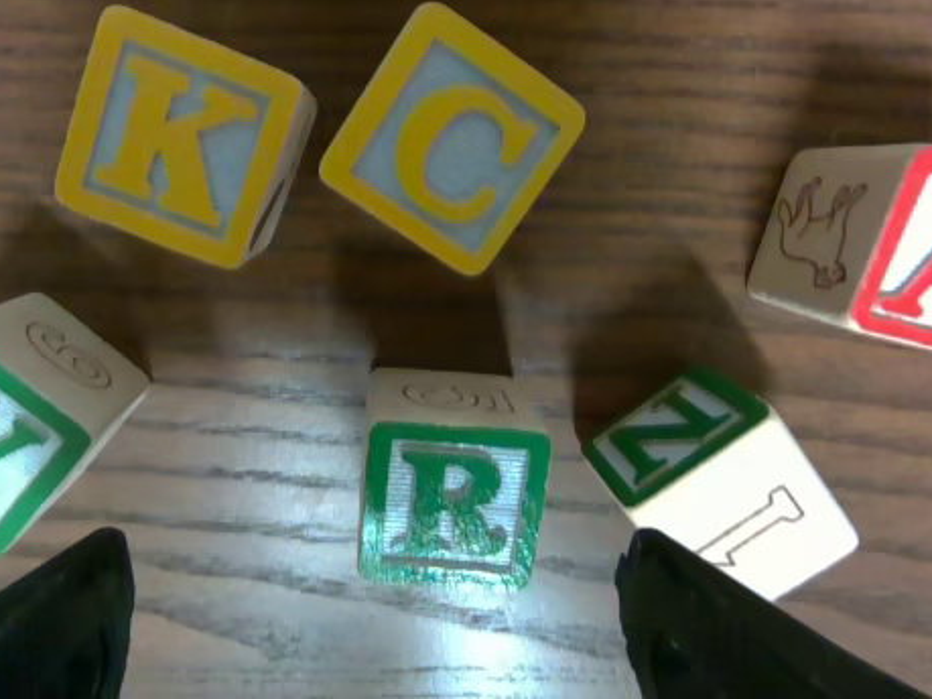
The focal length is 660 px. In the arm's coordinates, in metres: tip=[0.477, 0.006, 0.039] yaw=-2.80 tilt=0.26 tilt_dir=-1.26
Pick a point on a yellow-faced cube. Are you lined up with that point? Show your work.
Yellow-faced cube: pixel (191, 116)
Going straight down, the gripper lands at: (363, 520)
Gap right in the image ~ -0.025 m
Gap up in the image ~ 0.063 m
Image right, in the arm's axes = (cos(yaw), sin(yaw)) = (cos(-2.80), sin(-2.80)) = (-0.942, -0.335)
Image up, in the arm's axes = (-sin(yaw), cos(yaw)) = (0.335, -0.942)
Move = gap right * image right + gap up * image up = -0.025 * (-0.942, -0.335) + 0.063 * (0.335, -0.942) = (0.045, -0.051) m
Target = tip + move = (0.477, 0.006) + (0.045, -0.051) = (0.522, -0.045) m
Length of the move = sqrt(0.045**2 + (-0.051)**2) = 0.068 m
Lined up (within 0.02 m)? 0.068 >= 0.02, so no
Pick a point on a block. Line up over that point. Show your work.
Block: pixel (461, 129)
Going straight down, the gripper lands at: (363, 520)
Gap right in the image ~ 0.014 m
Gap up in the image ~ 0.062 m
Image right, in the arm's axes = (cos(yaw), sin(yaw)) = (cos(-2.80), sin(-2.80)) = (-0.942, -0.335)
Image up, in the arm's axes = (-sin(yaw), cos(yaw)) = (0.335, -0.942)
Move = gap right * image right + gap up * image up = 0.014 * (-0.942, -0.335) + 0.062 * (0.335, -0.942) = (0.008, -0.063) m
Target = tip + move = (0.477, 0.006) + (0.008, -0.063) = (0.485, -0.057) m
Length of the move = sqrt(0.008**2 + (-0.063)**2) = 0.064 m
Already lined up (within 0.02 m)? 0.064 >= 0.02, so no
